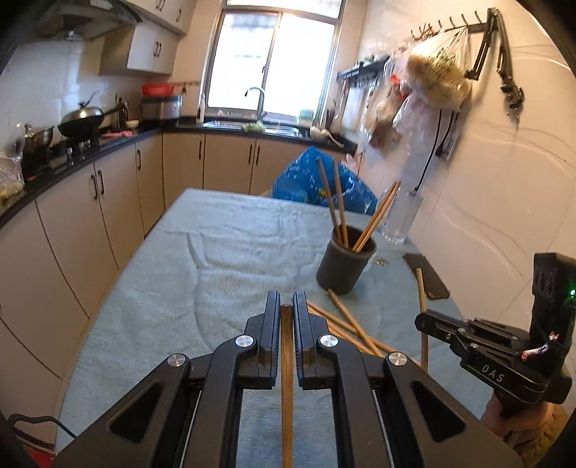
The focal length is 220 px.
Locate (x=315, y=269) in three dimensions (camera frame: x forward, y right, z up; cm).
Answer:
(42.7, 5.5, -5.8)

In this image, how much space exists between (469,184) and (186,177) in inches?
67.28

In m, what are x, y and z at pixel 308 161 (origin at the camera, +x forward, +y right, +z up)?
(0.863, 0.088, 0.318)

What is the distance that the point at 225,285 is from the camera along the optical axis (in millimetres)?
348

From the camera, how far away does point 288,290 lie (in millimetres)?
369

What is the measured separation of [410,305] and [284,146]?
1.33 m

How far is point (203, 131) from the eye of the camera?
1.34 meters

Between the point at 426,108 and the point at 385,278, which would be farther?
the point at 426,108

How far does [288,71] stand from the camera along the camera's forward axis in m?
1.62

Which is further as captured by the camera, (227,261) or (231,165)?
(231,165)

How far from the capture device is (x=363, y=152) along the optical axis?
4.346ft

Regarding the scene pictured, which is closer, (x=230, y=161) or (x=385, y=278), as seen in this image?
(x=385, y=278)

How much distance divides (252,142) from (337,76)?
1.04 m

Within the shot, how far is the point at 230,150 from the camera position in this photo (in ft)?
4.69

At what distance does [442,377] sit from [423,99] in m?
0.81

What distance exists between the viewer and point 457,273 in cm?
51.9

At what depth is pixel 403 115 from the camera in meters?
0.65

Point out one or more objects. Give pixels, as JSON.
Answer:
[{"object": "long brown wooden stick", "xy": [287, 377]}]
